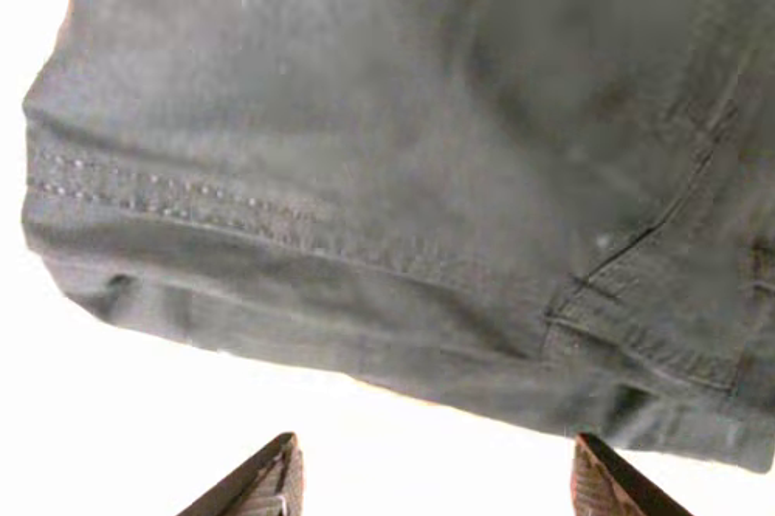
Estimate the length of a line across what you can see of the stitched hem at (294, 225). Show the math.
Actual size ≈ 17.1 cm
Edge pixels: (28, 161), (551, 288)
Size in pixels = √((551 - 28)² + (288 - 161)²) = 538 px
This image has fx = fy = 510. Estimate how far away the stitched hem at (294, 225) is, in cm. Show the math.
Distance = focal length · actual size / size in pixels = 510 · 17.1 / 538 = 16.2 cm
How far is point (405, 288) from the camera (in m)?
0.181
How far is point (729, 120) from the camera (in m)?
0.181
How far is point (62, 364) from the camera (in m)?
0.165
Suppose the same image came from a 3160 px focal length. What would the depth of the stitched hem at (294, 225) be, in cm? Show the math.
Distance = focal length · actual size / size in pixels = 3160 · 17.1 / 538 = 100.4 cm
